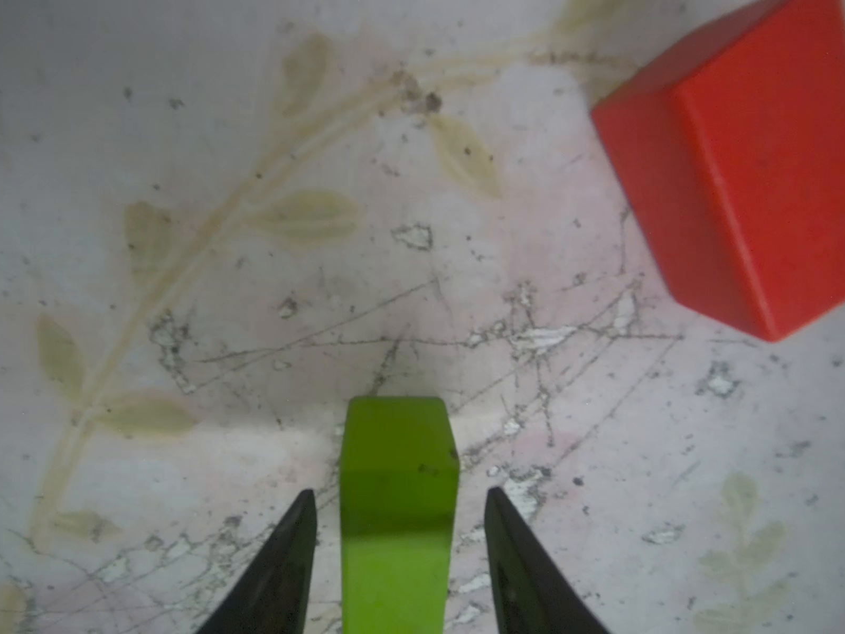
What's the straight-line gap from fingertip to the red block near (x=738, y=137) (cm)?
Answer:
10.6 cm
